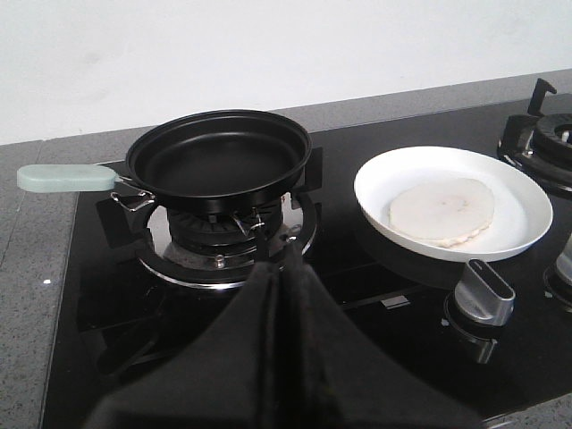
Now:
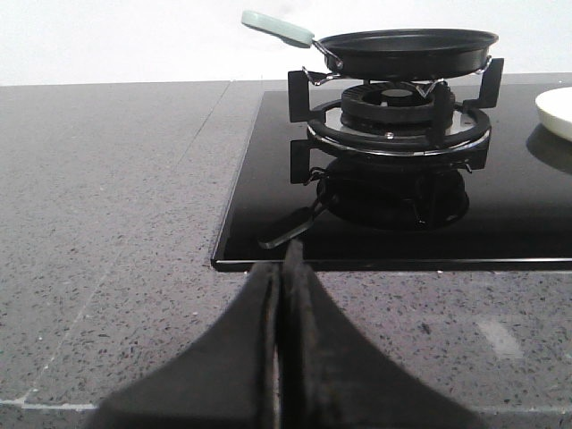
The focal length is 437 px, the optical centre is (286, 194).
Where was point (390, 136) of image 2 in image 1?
[220, 261]
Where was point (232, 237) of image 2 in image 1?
out of view
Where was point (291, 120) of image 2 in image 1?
[111, 247]
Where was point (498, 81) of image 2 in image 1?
[320, 166]
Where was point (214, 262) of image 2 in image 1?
out of view
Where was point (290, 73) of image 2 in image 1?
[99, 204]
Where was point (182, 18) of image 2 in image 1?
out of view
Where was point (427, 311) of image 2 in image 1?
out of view
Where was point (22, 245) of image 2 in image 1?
out of view
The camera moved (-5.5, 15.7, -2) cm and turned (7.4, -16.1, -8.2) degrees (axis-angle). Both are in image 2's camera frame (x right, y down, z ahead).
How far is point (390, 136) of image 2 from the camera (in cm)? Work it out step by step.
In image 1: (220, 261)
Lens distortion: small
Without the rotation = (220, 261) rotated by (-7.4, 16.1, 8.2) degrees = (330, 318)
Parallax in y = 318 - 136 = 182 px
Pixels from centre = 318 - 194 = 124 px
Depth = (focal length * move down - pixels from centre * move ahead) / parallax = (437 * 15.7 - 124 * (-2)) / 182 = (6860.9 - (-248)) / 182 = 7108.9 / 182 = 39.1 cm
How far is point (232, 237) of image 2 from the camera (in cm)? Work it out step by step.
In image 1: out of view, so can't triangulate
Depth: about 27.4 cm
